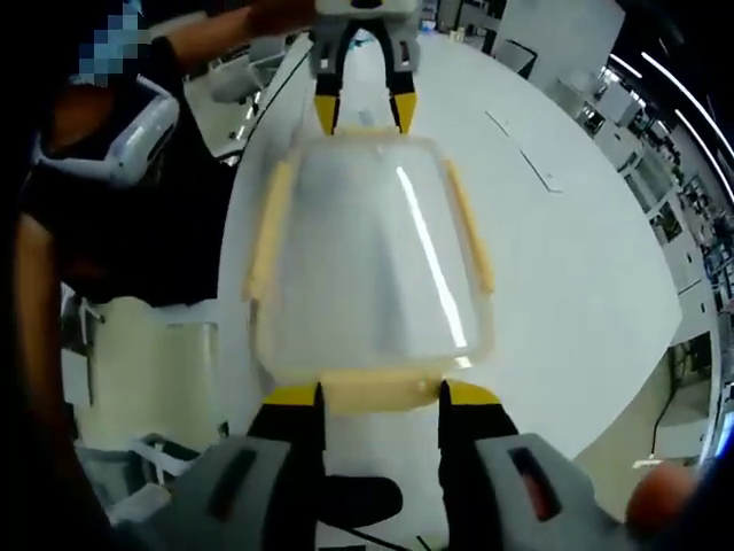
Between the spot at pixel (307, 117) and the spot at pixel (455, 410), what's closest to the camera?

The spot at pixel (455, 410).

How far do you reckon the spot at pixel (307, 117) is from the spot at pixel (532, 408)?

630 millimeters.

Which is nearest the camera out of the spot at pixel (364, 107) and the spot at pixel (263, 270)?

The spot at pixel (263, 270).

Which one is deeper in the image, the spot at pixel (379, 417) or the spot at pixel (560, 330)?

The spot at pixel (560, 330).

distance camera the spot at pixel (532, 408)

221 millimeters.

